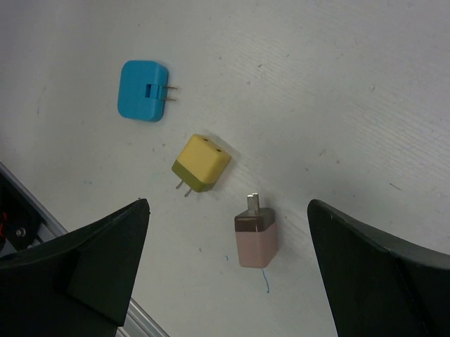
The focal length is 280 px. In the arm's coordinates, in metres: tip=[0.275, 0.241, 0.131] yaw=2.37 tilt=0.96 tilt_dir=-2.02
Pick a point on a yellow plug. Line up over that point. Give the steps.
Yellow plug: at (202, 161)
Going straight down, the gripper lands at: (281, 193)
Error right in the picture ≈ -0.070 m
Error up in the picture ≈ 0.029 m
Picture right, in the arm's axes = (cos(yaw), sin(yaw)) = (cos(2.37), sin(2.37)) = (-0.717, 0.697)
Picture up, in the arm's axes = (-sin(yaw), cos(yaw)) = (-0.697, -0.717)
Move = error right * picture right + error up * picture up = -0.070 * (-0.717, 0.697) + 0.029 * (-0.697, -0.717) = (0.030, -0.070) m
Target = tip + move = (0.275, 0.241) + (0.030, -0.070) = (0.305, 0.171) m
Distance to move = sqrt(0.030^2 + (-0.070)^2) = 0.076 m
Lined up before the move (within 0.02 m)? 0.076 >= 0.02, so no
